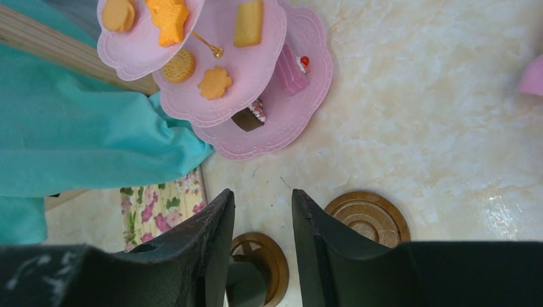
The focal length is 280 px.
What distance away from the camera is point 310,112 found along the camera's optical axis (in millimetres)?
381

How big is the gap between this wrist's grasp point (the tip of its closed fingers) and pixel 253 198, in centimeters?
27.8

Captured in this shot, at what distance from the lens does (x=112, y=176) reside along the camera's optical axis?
1.221 feet

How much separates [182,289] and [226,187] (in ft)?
1.303

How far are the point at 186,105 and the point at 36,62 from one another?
0.236 metres

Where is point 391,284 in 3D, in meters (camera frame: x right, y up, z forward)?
(0.017, -0.018, 0.039)

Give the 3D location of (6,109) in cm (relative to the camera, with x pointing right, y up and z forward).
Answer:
(-32.5, 5.6, 33.5)

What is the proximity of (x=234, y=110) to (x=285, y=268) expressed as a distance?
22.0cm

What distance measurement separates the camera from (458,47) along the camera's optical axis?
0.318 m

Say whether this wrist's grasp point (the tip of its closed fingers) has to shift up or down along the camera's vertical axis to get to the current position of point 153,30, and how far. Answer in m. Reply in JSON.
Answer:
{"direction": "up", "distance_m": 0.142}

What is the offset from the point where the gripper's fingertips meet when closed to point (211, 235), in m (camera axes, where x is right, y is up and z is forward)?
(-0.015, -0.005, -0.062)

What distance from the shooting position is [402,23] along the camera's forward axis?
353 mm

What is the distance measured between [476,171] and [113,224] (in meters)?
0.637

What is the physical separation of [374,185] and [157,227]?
390mm

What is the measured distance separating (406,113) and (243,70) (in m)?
0.206

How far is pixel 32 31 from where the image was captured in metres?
0.359

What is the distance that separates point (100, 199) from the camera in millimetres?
617

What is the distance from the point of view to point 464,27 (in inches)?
12.50

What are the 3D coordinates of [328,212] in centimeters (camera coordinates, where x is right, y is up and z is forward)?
(7.3, -7.3, 35.5)

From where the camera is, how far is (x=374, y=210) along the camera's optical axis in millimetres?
325

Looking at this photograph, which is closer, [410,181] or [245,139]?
[410,181]

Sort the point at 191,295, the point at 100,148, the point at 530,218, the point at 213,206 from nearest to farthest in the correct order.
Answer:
1. the point at 191,295
2. the point at 213,206
3. the point at 530,218
4. the point at 100,148

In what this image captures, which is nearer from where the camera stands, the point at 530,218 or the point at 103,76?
the point at 530,218

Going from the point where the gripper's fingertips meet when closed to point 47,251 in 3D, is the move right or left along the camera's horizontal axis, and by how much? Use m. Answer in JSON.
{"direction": "left", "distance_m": 0.023}

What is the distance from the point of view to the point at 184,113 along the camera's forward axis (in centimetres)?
35.7

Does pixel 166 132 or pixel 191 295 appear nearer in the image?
pixel 191 295

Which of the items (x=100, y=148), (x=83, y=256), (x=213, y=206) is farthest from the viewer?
(x=100, y=148)
